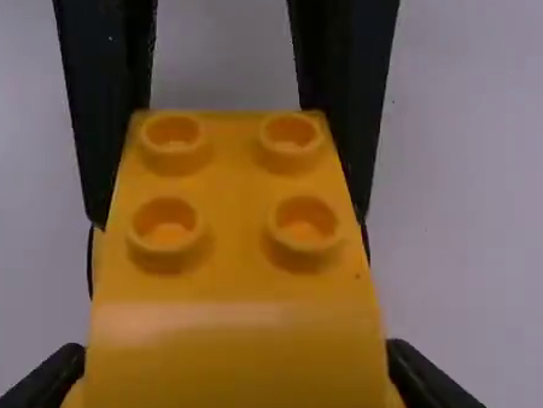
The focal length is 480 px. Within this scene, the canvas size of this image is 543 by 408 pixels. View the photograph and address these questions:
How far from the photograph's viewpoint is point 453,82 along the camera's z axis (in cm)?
19.1

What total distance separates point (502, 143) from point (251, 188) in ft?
0.44

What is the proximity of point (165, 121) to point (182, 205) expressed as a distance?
0.055 ft

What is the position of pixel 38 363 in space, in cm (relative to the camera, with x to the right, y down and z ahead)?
(-5.5, 3.7, 10.7)

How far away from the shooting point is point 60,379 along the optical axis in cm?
7.2

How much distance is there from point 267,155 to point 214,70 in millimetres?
132

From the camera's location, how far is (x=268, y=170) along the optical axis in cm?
6.8

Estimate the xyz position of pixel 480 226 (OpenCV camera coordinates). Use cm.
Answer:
(6.1, 0.6, 14.2)

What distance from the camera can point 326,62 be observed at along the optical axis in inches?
2.96

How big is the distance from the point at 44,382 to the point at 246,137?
0.05 meters

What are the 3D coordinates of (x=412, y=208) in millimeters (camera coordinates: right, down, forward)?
(42, 1, 146)

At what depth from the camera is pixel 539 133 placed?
0.565 ft

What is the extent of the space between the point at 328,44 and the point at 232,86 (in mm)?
113

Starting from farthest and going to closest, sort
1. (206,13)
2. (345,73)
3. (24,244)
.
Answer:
(206,13), (24,244), (345,73)

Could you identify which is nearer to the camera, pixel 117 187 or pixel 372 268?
pixel 117 187

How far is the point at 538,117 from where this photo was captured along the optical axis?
178mm

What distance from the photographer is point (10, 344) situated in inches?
4.31

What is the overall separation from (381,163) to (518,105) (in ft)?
0.22

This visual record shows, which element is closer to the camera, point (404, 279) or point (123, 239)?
point (123, 239)

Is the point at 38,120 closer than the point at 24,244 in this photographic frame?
No

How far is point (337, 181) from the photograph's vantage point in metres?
0.07

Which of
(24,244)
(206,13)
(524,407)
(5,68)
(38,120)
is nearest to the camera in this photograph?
(524,407)

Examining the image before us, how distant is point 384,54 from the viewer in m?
0.07
